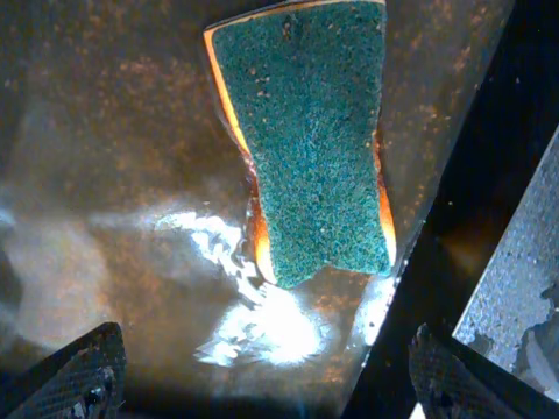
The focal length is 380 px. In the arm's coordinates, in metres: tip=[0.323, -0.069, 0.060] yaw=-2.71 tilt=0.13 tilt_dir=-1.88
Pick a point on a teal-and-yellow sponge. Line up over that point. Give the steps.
Teal-and-yellow sponge: at (312, 140)
Going straight down, the gripper lands at: (254, 263)
Error right in the picture: about 0.017 m
Error up in the picture: about 0.045 m
Picture right, in the arm's axes = (cos(yaw), sin(yaw)) = (cos(-2.71), sin(-2.71)) = (-0.908, -0.418)
Picture up, in the arm's axes = (-sin(yaw), cos(yaw)) = (0.418, -0.908)
Move = error right * picture right + error up * picture up = 0.017 * (-0.908, -0.418) + 0.045 * (0.418, -0.908) = (0.003, -0.048) m
Goal = tip + move = (0.323, -0.069) + (0.003, -0.048) = (0.326, -0.117) m
Distance to move = sqrt(0.003^2 + (-0.048)^2) = 0.048 m
Lined up to begin with (within 0.02 m)? 0.048 >= 0.02, so no
